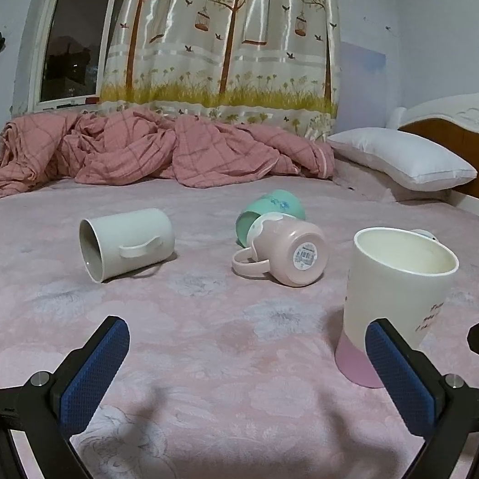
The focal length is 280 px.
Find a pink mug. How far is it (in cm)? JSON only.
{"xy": [288, 247], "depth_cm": 31.5}
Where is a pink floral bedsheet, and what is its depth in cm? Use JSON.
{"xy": [229, 418], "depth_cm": 14.5}
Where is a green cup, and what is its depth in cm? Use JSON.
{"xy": [278, 202], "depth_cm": 42.7}
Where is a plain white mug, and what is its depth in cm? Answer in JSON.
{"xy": [121, 243], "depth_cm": 29.4}
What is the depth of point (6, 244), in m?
0.357
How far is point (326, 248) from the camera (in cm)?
33.3
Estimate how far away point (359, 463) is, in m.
0.108
